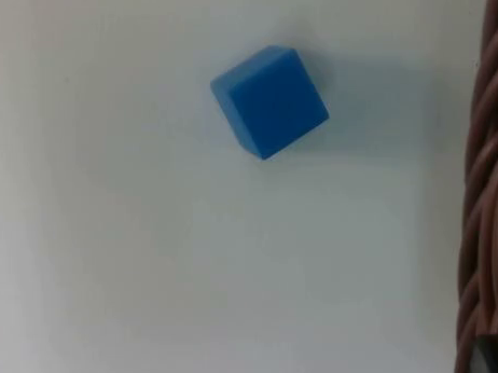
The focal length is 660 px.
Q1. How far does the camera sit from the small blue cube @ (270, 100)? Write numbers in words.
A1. Nine inches.

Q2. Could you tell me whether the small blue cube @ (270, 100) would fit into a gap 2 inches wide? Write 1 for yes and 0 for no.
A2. 1

